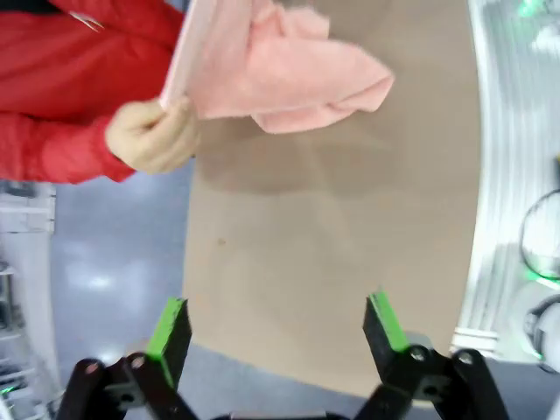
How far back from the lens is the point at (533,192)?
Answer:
1.8 ft
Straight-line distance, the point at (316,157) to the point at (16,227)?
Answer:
12.0 ft
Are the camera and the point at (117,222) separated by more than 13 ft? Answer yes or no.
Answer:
no
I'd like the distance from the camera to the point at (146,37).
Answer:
1.8 ft
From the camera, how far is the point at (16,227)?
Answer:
8.8 ft
